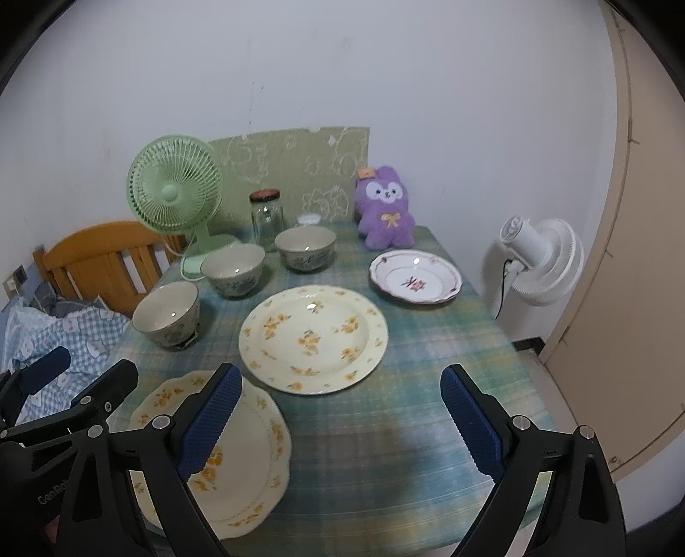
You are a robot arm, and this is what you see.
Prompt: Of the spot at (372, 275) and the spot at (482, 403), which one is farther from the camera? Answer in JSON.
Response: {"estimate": "spot at (372, 275)"}

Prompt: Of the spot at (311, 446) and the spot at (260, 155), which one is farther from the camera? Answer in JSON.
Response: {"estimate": "spot at (260, 155)"}

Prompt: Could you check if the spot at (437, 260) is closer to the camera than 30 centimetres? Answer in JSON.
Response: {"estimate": false}

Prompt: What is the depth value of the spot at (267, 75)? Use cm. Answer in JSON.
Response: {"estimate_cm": 46.6}

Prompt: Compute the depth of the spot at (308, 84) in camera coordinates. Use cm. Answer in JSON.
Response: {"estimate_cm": 49.4}

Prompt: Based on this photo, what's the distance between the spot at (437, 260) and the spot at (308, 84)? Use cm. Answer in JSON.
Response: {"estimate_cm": 52.5}

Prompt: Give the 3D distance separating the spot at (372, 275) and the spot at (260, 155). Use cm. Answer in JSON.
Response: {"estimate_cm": 43.9}

